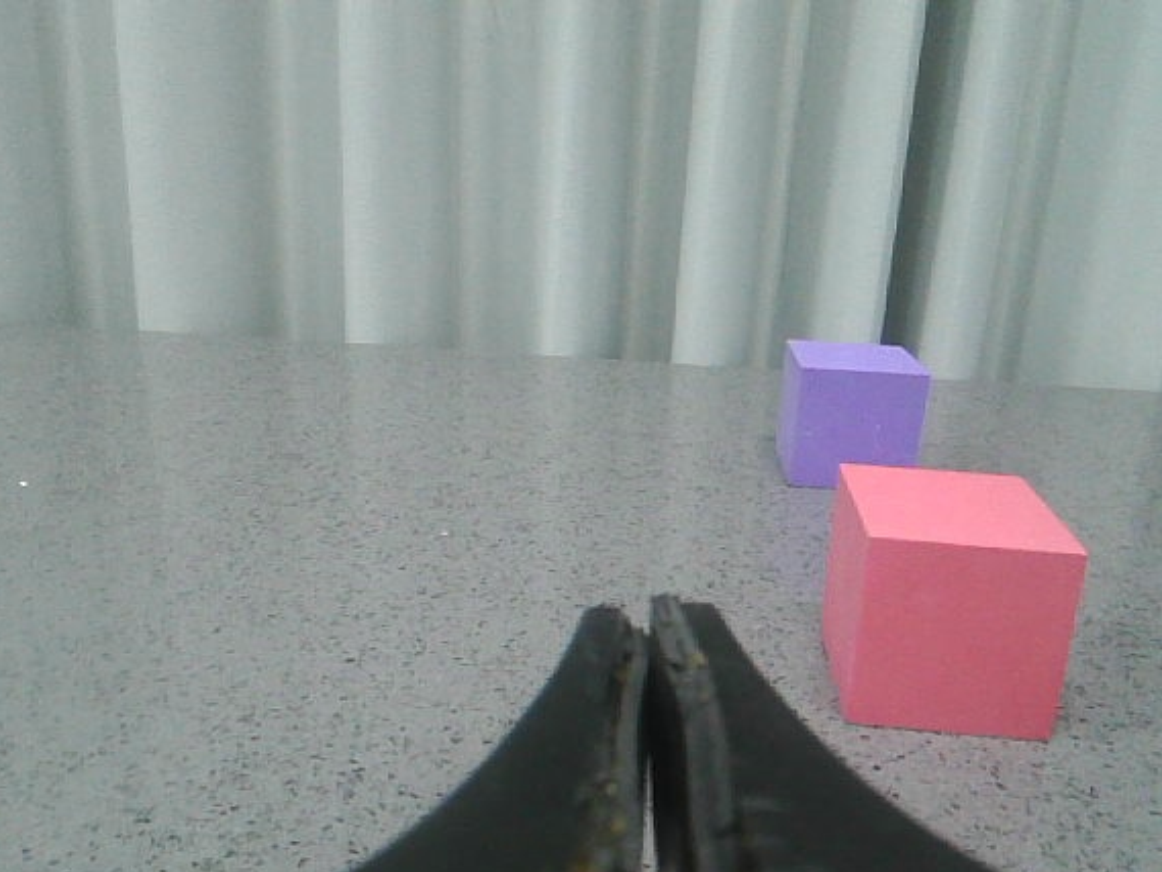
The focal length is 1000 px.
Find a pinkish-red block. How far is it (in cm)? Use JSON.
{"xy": [954, 572], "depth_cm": 28.1}
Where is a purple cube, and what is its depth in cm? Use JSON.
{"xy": [854, 399], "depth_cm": 47.3}
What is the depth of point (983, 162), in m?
0.67
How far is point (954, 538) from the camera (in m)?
0.28
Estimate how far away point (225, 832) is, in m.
0.24
